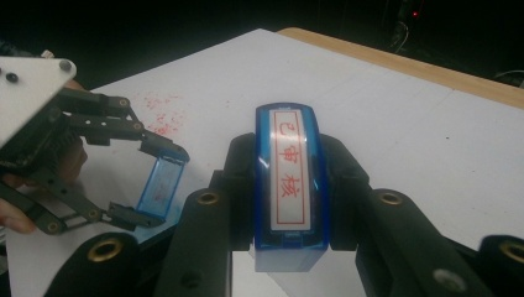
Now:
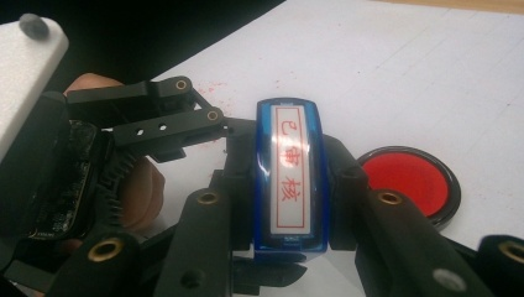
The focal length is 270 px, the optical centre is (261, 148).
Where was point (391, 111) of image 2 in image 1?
hidden
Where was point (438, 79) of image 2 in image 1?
[354, 117]
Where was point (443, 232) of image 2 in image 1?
hidden
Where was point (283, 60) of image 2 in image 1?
[236, 84]
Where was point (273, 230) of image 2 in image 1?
moved
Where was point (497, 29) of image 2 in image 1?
[400, 85]
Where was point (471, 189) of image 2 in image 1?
hidden
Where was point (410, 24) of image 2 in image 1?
[343, 70]
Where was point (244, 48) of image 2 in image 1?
[203, 69]
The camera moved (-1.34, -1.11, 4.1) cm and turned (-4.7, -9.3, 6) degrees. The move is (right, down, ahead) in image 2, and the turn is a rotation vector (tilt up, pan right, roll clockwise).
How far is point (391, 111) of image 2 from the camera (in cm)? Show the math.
Match in image 1: hidden, so can't triangulate
Depth ≈ 24.4 cm
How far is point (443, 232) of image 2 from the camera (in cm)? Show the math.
Match in image 1: hidden, so can't triangulate
Depth ≈ 16.4 cm
